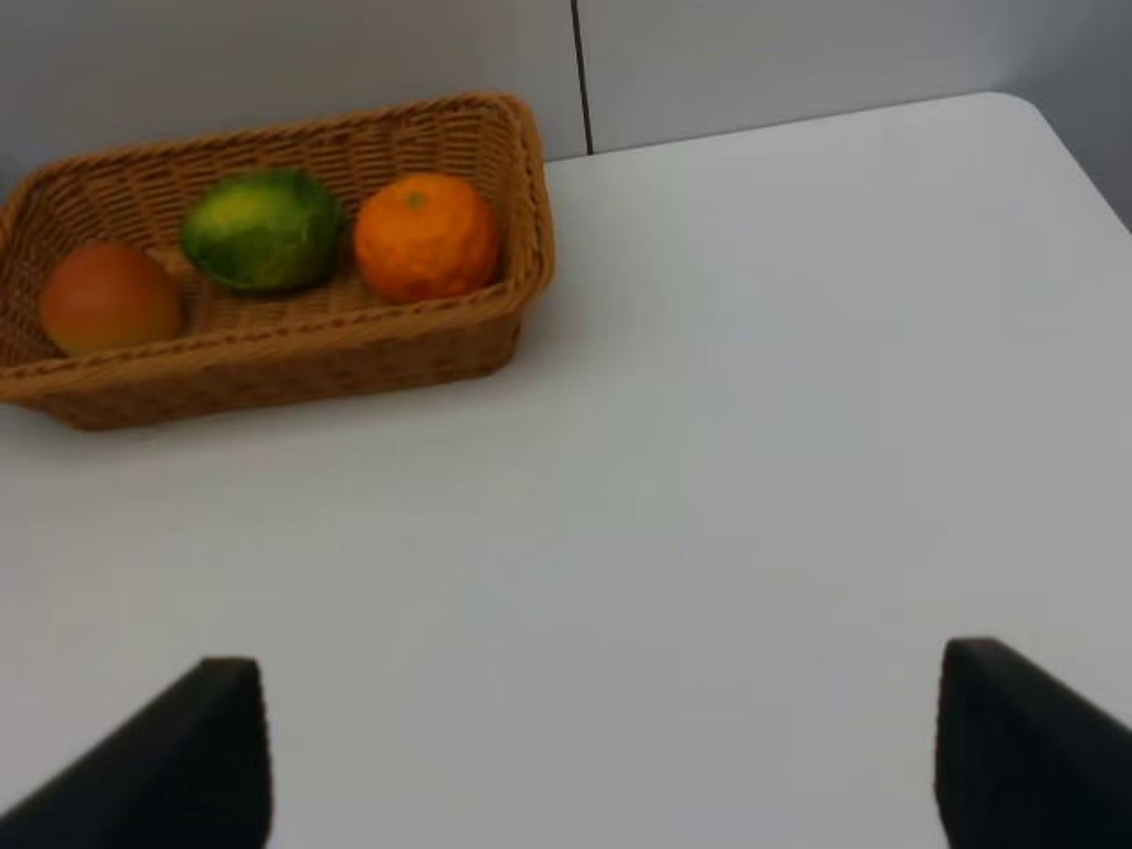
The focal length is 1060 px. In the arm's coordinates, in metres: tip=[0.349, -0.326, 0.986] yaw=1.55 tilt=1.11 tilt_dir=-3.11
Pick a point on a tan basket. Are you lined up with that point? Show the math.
Tan basket: pixel (266, 363)
Going straight down, the gripper lands: below the image
Error right in the image ≈ -0.169 m
Error up in the image ≈ 0.307 m
Image right, in the arm's axes = (cos(yaw), sin(yaw)) = (cos(1.55), sin(1.55)) = (0.021, 1.000)
Image up, in the arm's axes = (-sin(yaw), cos(yaw)) = (-1.000, 0.021)
Move = error right * image right + error up * image up = -0.169 * (0.021, 1.000) + 0.307 * (-1.000, 0.021) = (-0.311, -0.163) m
Target = tip + move = (0.349, -0.326) + (-0.311, -0.163) = (0.038, -0.489) m
Distance to move = sqrt((-0.311)^2 + (-0.163)^2) = 0.351 m
Lined up (within 0.02 m)? 0.351 >= 0.02, so no
